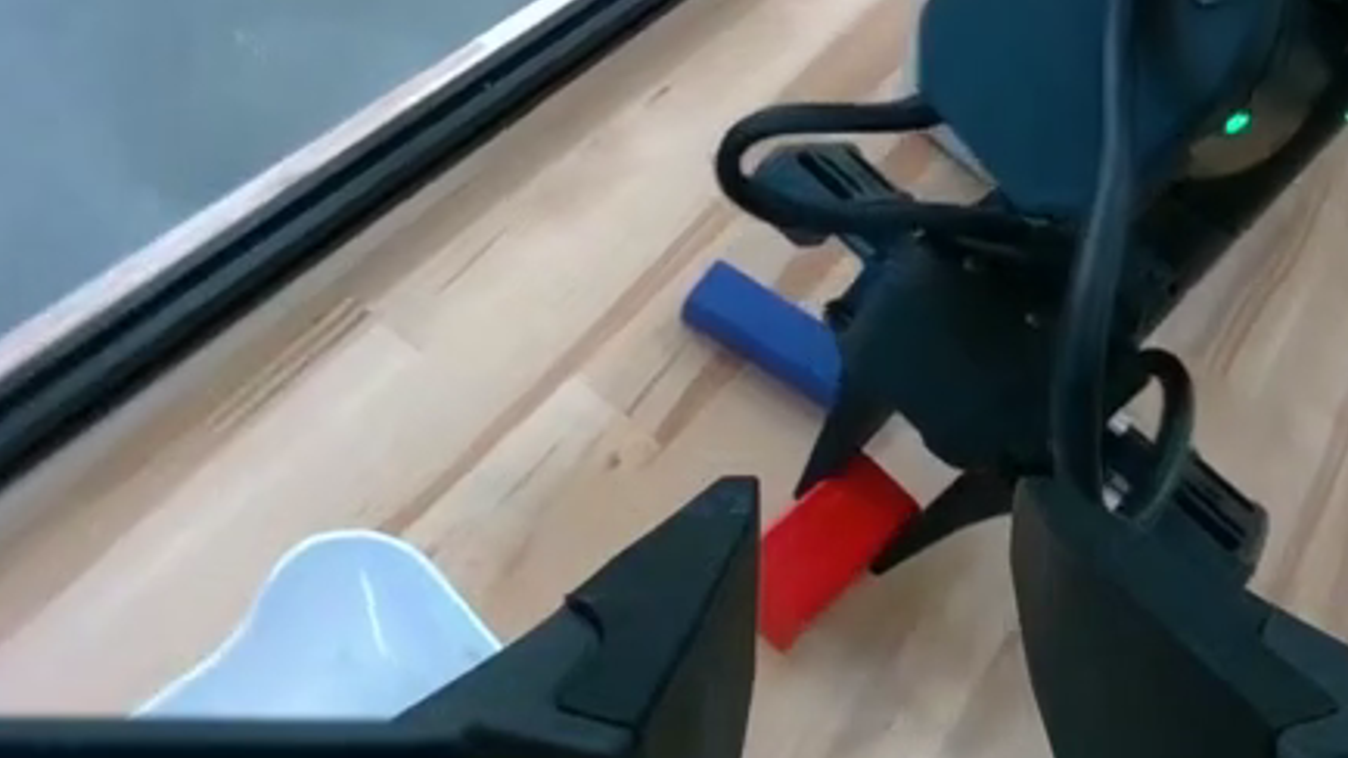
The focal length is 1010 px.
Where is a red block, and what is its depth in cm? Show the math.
Pixel: (843, 520)
Edges: (786, 516), (852, 582)
Apparent span = √((852 − 786)² + (582 − 516)²) = 93 px
True span ≈ 3.0 cm
Distance from the camera = focal length × true span ÷ apparent span = 1010 × 3.0 ÷ 93 = 32.6 cm
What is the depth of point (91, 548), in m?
0.30
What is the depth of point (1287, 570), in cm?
39.9
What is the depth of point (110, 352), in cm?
31.7
